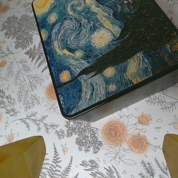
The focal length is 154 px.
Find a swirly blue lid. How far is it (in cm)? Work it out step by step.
Location: (109, 44)
Endpoints: (46, 60), (160, 8)
Apparent span = sqrt((160 - 46)**2 + (60 - 8)**2) = 125 px
True span ~ 17.7 cm
Depth = focal length * true span / apparent span = 154 * 17.7 / 125 = 21.8 cm
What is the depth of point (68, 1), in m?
0.26
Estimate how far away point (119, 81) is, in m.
0.19
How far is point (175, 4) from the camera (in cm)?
29.6
